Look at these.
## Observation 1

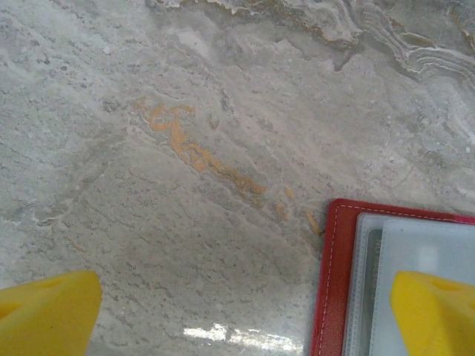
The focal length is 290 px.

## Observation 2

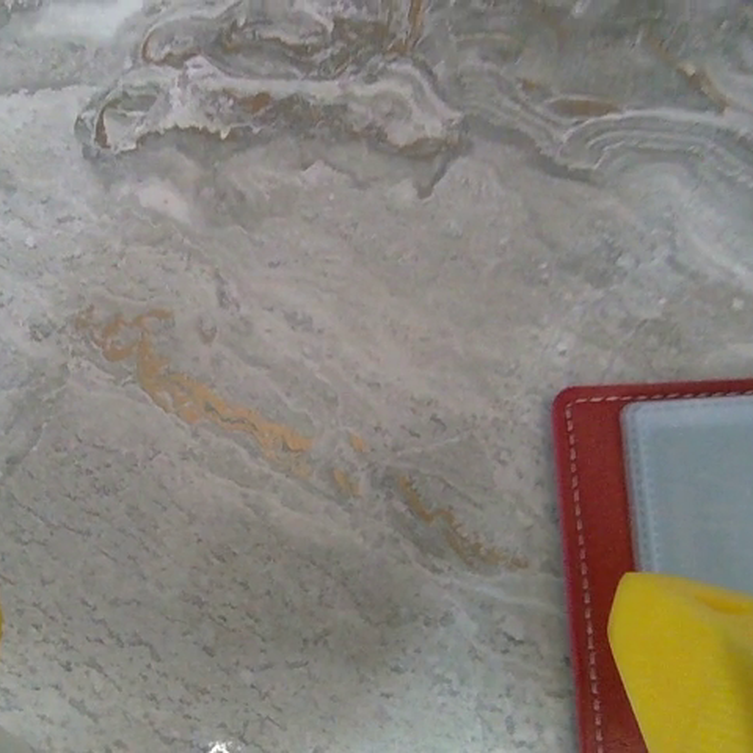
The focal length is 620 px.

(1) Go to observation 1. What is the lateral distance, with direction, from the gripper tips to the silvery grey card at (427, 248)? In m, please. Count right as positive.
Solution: 0.084
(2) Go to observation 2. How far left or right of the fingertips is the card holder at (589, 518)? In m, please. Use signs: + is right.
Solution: 0.060
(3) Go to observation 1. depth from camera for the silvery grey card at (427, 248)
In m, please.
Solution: 0.133
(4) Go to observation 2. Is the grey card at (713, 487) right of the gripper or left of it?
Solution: right
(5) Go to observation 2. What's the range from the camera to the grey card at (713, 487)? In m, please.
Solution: 0.126
